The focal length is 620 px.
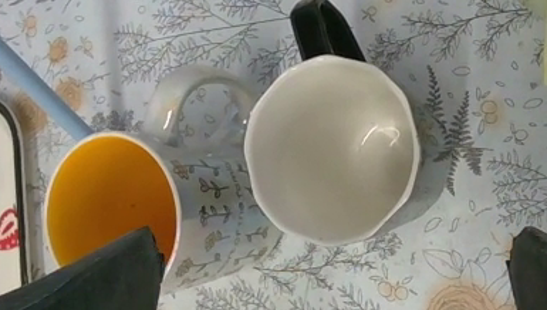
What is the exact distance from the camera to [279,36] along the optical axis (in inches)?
16.08

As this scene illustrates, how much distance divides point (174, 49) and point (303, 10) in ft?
0.575

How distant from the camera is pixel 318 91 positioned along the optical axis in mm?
277

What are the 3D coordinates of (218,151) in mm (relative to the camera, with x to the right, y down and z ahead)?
(-31, -2, 359)

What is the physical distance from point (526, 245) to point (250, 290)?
0.977ft

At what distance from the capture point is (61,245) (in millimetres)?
334

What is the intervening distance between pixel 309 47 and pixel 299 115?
0.033 metres

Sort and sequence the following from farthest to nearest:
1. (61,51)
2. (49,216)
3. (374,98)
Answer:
(61,51), (49,216), (374,98)

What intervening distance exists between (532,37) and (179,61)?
0.779 feet

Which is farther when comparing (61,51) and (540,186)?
(61,51)

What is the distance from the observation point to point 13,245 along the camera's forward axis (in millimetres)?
506

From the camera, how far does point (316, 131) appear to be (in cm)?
28.2

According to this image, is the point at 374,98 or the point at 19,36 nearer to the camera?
the point at 374,98

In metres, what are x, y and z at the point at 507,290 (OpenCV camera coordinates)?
(0.133, 0.077, 0.336)

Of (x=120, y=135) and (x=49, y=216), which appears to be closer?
(x=120, y=135)

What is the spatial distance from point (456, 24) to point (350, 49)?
8.5 centimetres

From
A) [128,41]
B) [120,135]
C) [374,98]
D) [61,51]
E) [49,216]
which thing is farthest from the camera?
[61,51]

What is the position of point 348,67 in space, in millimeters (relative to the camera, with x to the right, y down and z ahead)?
(33, -38, 267)

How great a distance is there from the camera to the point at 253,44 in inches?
16.41

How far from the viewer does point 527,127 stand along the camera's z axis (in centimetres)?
33.4

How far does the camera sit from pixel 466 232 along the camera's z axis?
1.141 feet

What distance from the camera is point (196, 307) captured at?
1.413ft
